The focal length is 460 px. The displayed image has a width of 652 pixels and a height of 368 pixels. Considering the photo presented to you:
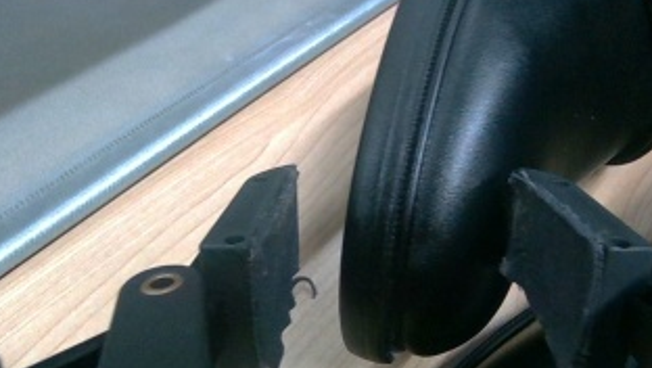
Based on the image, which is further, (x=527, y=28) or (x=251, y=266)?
(x=527, y=28)

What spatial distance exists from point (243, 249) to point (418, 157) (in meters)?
0.04

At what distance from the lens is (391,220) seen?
97mm

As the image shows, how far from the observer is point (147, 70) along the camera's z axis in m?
0.25

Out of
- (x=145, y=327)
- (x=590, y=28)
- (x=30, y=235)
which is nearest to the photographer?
(x=145, y=327)

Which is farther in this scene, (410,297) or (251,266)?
(410,297)

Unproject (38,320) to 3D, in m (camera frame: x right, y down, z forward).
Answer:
(-0.107, 0.051, 0.178)

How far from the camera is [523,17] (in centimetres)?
10.2

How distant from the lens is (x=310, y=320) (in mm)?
168

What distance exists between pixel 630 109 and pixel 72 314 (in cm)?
21.3

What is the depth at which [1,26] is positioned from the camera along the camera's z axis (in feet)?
0.92

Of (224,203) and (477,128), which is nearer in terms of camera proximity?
(477,128)

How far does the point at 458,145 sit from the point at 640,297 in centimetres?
4.6

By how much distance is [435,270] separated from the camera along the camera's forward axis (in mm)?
99

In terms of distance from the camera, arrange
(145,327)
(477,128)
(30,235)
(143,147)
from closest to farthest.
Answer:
1. (145,327)
2. (477,128)
3. (30,235)
4. (143,147)

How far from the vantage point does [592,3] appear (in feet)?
0.41

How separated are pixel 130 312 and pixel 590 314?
70 mm

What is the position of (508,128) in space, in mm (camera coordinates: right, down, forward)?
(42, -13, 100)

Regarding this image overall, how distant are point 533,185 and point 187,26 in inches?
9.32

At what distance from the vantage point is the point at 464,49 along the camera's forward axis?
0.10 meters

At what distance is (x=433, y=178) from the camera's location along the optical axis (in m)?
0.10

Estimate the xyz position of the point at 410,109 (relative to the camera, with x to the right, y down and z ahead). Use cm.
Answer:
(1.8, -1.6, 9.6)

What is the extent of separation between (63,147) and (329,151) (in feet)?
0.41
